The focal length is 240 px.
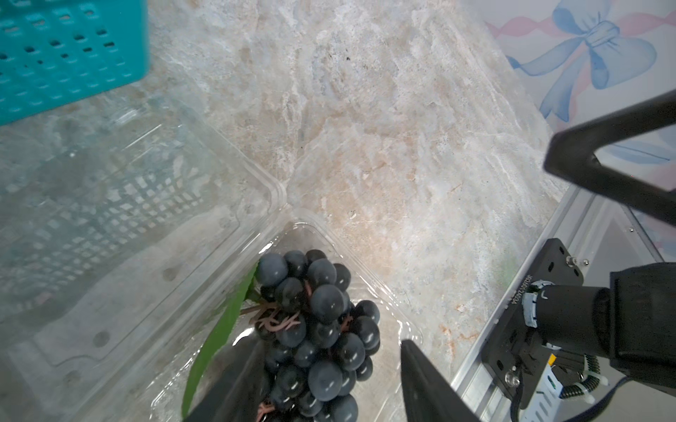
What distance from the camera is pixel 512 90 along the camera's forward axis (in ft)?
1.181

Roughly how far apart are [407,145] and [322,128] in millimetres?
102

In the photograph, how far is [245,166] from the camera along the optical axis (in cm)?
20.3

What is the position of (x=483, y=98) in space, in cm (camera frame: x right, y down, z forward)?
(21.3, -15.5, 33.3)

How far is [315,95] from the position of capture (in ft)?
0.787

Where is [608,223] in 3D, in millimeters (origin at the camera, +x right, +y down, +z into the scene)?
(447, 12, 383)

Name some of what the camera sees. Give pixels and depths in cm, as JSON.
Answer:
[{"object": "desk", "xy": [366, 109], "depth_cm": 25.9}, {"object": "lid", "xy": [109, 219], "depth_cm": 16.5}, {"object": "open punnet", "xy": [307, 234], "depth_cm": 21.1}]

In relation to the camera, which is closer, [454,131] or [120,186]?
[120,186]

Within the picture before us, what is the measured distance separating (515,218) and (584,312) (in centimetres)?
11.5

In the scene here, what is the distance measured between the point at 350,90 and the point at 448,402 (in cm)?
26.0

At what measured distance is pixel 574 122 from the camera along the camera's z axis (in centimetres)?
39.8

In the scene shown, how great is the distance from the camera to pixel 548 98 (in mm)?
405

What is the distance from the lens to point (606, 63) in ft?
1.113

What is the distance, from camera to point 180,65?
0.656 feet

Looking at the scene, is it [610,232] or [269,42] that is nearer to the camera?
[269,42]

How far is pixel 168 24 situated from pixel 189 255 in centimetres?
18.7

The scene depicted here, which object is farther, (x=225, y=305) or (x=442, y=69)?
(x=442, y=69)

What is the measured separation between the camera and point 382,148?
257 millimetres
